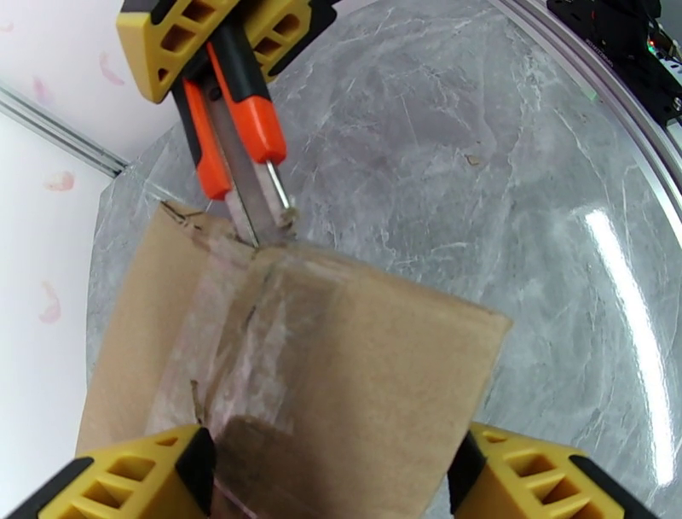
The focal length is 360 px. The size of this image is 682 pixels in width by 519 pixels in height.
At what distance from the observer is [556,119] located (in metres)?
0.228

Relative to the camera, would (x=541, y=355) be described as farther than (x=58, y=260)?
No

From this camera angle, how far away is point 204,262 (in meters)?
0.109

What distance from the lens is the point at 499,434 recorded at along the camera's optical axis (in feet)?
0.255

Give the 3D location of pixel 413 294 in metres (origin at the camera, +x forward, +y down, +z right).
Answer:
(0.079, 0.006, 0.018)

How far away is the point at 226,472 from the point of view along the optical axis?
0.086 meters

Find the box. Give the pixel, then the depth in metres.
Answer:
[358, 376], 0.079 metres

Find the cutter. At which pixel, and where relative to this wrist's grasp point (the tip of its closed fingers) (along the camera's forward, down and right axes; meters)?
(243, 128), offset (0.006, -0.088, -0.028)

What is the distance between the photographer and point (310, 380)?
8.3cm

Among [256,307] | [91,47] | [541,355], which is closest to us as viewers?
[256,307]

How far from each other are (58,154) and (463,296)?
27.30 inches

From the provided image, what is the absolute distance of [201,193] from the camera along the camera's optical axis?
39.6 cm

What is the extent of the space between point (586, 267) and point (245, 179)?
0.216 metres

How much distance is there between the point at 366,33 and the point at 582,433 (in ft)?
1.465

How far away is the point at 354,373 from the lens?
79 millimetres

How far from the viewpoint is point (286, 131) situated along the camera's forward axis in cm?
36.0

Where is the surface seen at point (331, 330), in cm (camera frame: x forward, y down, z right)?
(8.4, 1.5, 0.0)

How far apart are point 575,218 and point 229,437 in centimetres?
24.3

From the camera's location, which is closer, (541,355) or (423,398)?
(423,398)
